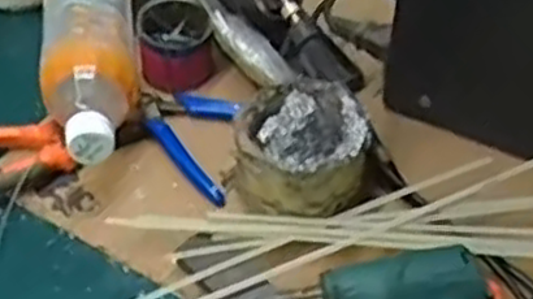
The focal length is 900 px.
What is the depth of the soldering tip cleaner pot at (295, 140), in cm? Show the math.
Opposite edges: (234, 145), (371, 145)
Actual size ≈ 8.8 cm
Apparent size = 371 − 234 = 137 px
Depth = focal length × actual size / apparent size = 900 × 8.8 / 137 = 57.8 cm
